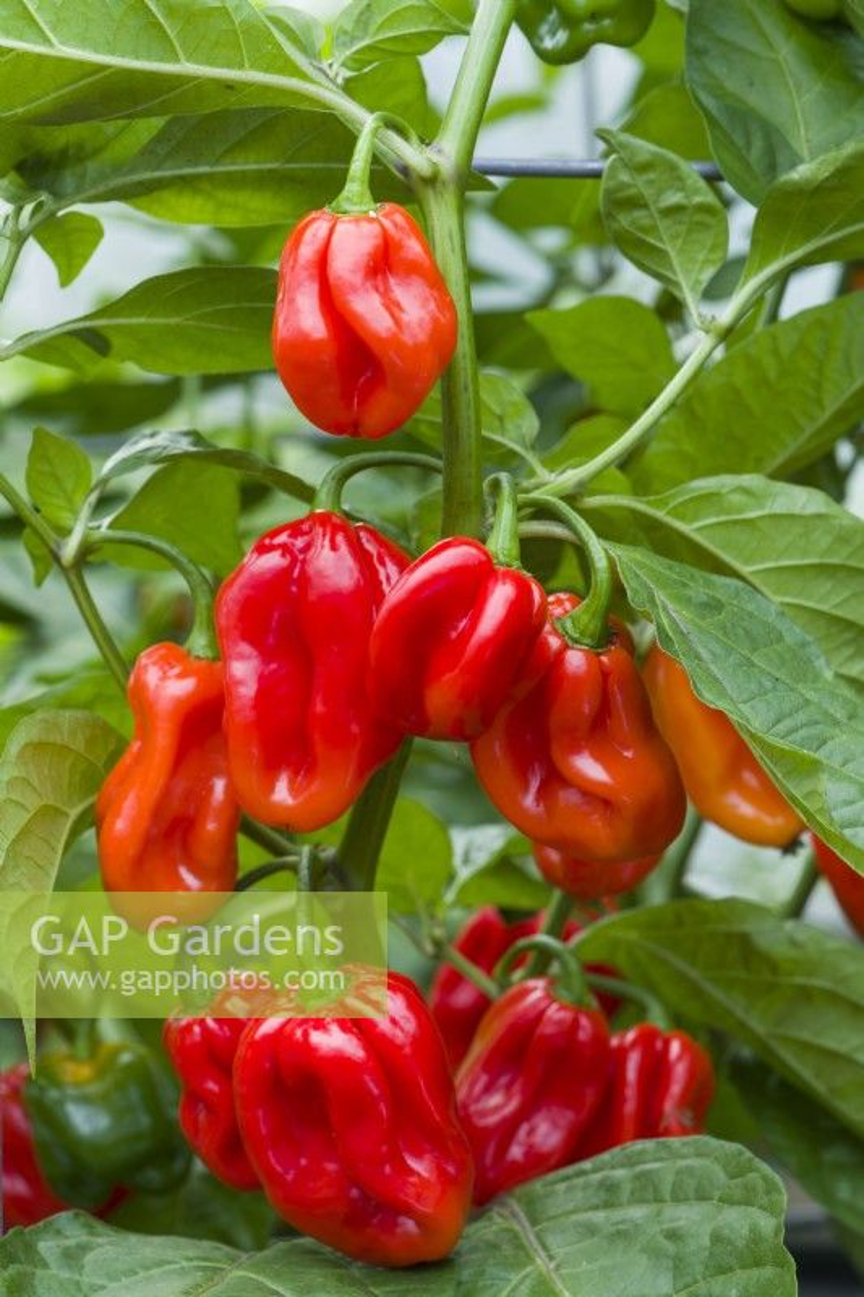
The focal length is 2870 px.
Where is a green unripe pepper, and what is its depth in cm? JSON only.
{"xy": [106, 1124], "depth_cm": 57.0}
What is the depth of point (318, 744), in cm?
45.0
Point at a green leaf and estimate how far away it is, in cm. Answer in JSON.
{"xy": [663, 216], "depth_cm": 50.5}
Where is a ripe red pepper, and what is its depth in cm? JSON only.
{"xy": [303, 670], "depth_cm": 45.7}
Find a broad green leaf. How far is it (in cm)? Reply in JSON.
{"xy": [214, 167], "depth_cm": 49.1}
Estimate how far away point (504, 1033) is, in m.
0.533
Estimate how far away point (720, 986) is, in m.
0.549
